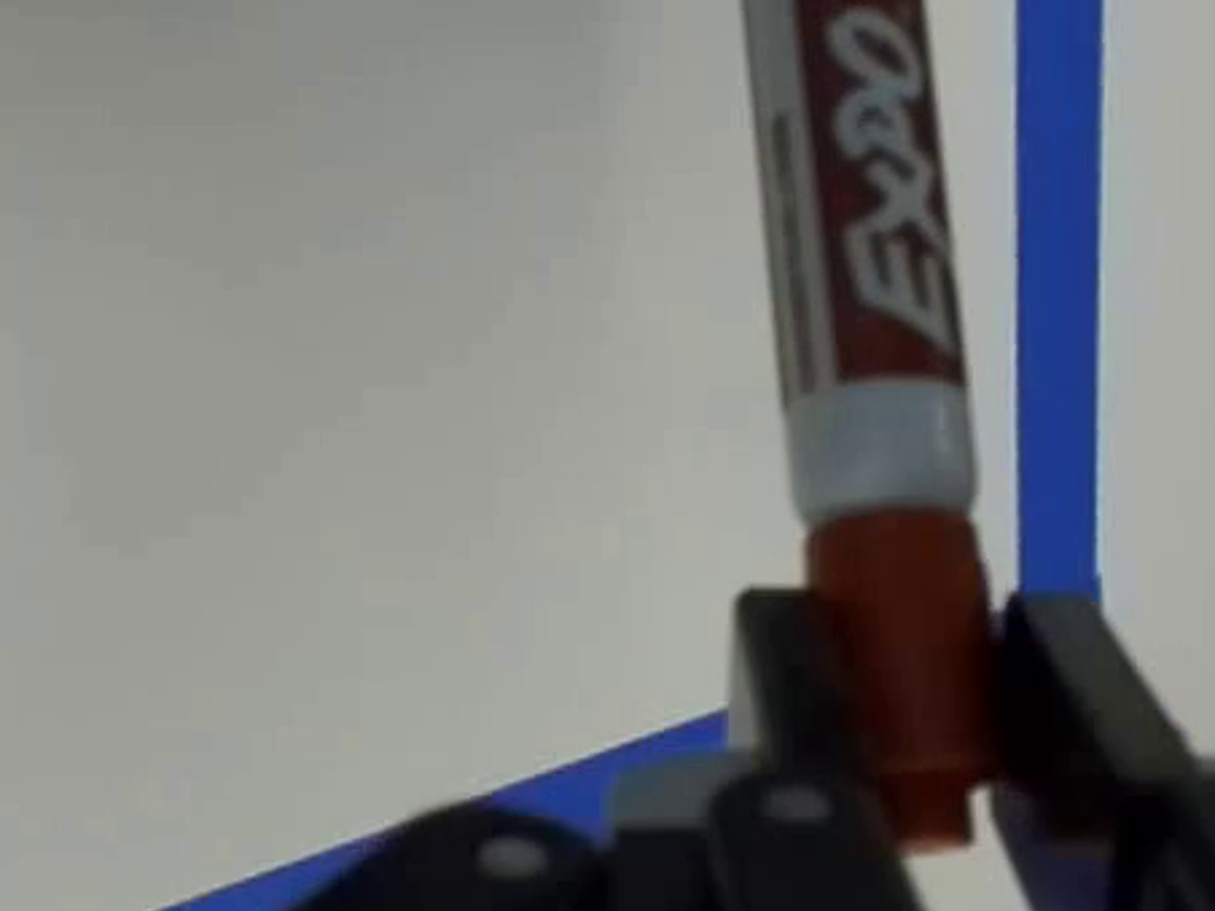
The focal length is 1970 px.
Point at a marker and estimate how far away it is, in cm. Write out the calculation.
Location: (840, 100)
Edges: (768, 240), (947, 223)
Size in the image = sqrt((947 - 768)^2 + (240 - 223)^2) = 180 px
Physical size: about 1.6 cm
Depth = focal length * physical size / size in the image = 1970 * 1.6 / 180 = 17.5 cm
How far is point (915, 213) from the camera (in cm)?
17.7
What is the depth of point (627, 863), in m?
0.13
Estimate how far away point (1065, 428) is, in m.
0.42
